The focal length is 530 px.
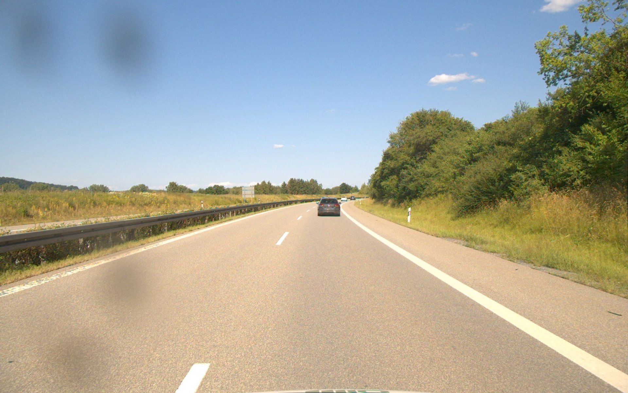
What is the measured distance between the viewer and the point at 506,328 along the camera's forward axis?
622 centimetres

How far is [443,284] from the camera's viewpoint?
9.38m

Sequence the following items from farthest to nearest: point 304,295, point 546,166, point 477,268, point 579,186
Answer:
point 546,166 → point 579,186 → point 477,268 → point 304,295

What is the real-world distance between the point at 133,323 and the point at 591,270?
9.39m

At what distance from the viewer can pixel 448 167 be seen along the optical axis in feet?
143

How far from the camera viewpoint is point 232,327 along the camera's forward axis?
6139mm

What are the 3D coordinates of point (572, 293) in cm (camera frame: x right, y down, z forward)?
(414, 156, 864)

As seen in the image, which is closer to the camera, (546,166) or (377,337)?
(377,337)

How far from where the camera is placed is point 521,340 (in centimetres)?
572

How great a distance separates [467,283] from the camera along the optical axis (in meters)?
9.46

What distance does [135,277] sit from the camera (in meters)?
9.66

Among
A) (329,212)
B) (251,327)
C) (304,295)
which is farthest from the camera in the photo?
(329,212)

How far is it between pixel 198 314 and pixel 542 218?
17619 mm

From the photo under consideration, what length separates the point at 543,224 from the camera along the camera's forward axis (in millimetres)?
20828

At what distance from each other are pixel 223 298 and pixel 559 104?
57.9 feet

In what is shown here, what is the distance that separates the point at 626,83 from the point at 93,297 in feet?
72.6

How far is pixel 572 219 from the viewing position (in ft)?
61.6

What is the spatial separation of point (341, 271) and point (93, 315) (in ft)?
17.4

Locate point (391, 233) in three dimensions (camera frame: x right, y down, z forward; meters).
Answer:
(3.00, 1.61, 22.03)

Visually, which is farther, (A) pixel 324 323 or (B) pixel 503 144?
(B) pixel 503 144

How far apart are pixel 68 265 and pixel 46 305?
4.11 meters

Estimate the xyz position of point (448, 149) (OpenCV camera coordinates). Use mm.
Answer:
(11578, -3731, 47117)

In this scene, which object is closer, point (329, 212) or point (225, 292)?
point (225, 292)
